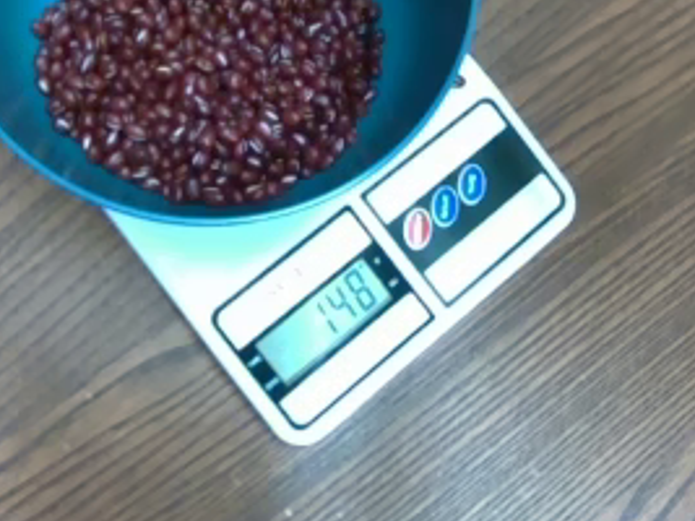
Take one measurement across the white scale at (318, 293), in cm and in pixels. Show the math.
Real span: about 15.1 cm
Edges: (200, 337), (509, 106)
Apparent span = sqrt((509 - 200)^2 + (337 - 106)^2) = 386 px
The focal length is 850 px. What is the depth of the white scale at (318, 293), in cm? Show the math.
Depth = focal length * real span / apparent span = 850 * 15.1 / 386 = 33.3 cm
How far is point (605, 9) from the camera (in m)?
0.385
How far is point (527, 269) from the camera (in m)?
0.353
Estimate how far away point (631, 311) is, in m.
0.354
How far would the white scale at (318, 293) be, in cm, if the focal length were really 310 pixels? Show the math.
Depth = focal length * real span / apparent span = 310 * 15.1 / 386 = 12.1 cm
